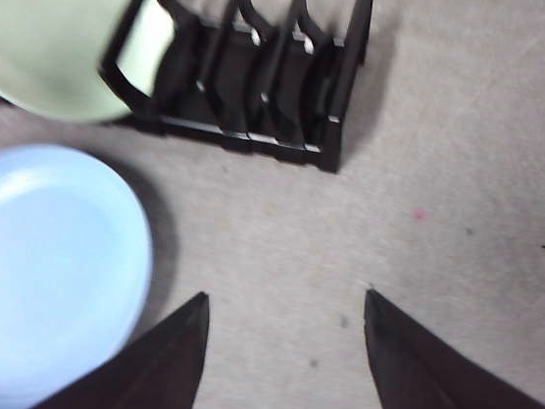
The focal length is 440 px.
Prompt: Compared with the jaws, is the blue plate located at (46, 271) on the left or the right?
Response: Left.

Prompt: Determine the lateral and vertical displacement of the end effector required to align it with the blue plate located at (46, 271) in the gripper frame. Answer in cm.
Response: Left by 18.0 centimetres, then down by 9.9 centimetres.

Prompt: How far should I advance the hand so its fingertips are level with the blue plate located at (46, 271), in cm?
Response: 18.9 centimetres.

